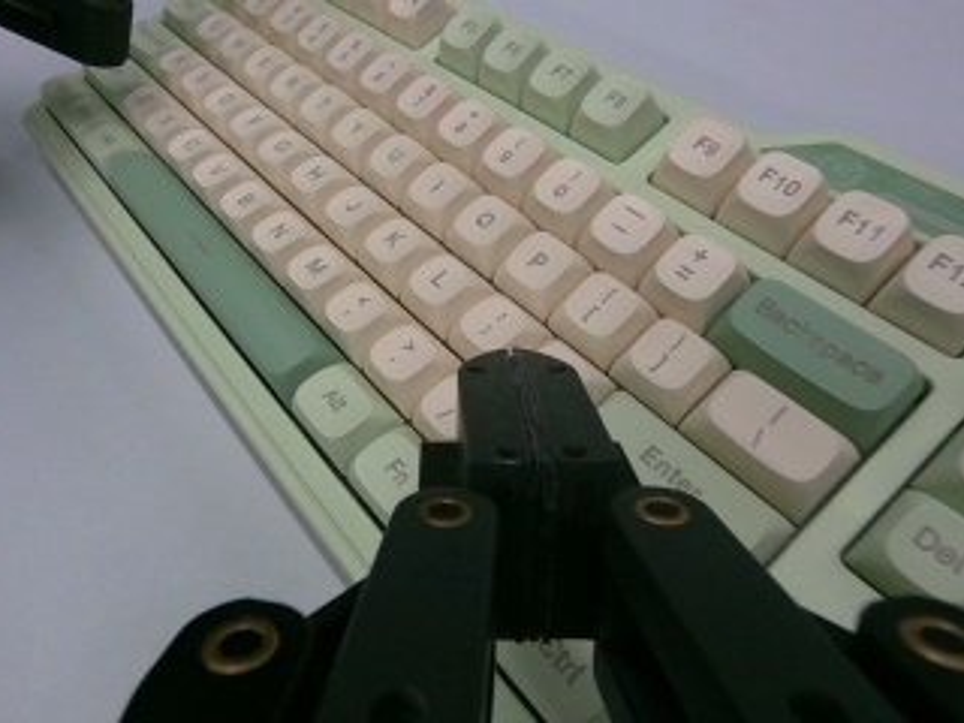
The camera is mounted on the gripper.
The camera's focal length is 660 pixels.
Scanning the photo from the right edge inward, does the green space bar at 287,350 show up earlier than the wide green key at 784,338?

No.

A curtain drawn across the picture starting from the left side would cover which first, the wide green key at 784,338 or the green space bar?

The green space bar.

